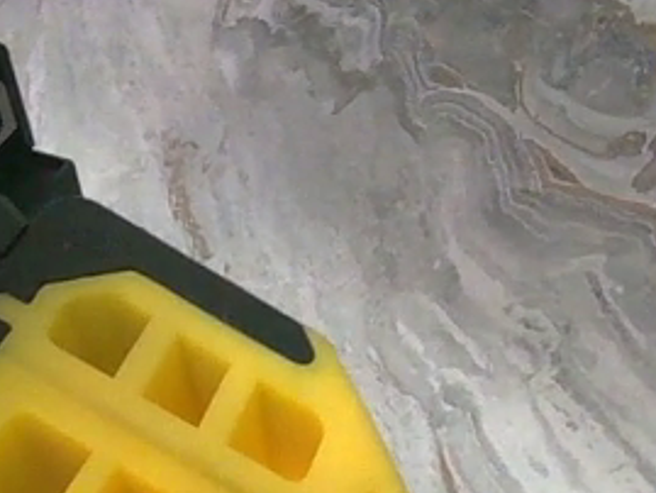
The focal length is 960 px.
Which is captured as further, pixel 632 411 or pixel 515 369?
pixel 515 369

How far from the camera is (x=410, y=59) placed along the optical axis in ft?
0.96

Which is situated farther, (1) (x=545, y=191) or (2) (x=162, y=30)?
(2) (x=162, y=30)

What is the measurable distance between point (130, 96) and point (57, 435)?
0.32 meters

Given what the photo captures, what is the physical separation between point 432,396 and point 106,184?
20.4 cm

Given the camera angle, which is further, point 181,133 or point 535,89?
point 181,133

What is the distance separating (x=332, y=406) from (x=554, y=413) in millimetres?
119

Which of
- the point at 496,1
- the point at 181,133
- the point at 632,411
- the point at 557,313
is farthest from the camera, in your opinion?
the point at 181,133

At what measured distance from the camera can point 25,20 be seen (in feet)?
1.69

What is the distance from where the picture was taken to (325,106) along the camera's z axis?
0.31 m

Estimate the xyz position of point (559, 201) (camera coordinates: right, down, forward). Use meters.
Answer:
(0.056, -0.011, 0.241)

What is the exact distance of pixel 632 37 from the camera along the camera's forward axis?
0.796 feet

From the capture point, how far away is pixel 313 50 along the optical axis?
32.8 centimetres

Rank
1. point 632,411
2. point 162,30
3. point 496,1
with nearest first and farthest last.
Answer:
point 632,411 < point 496,1 < point 162,30

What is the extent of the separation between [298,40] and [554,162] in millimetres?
123

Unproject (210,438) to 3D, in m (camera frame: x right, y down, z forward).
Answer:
(-0.014, 0.022, 0.109)

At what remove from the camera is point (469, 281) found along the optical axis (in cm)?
25.2

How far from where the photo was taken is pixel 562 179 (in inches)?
9.56

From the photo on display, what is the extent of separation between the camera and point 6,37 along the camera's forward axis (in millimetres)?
527

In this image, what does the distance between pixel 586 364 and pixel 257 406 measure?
0.13 m

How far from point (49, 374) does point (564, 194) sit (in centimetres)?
16.3

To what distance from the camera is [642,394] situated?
0.21 m

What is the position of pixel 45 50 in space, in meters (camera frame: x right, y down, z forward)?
(-0.145, -0.101, 0.483)
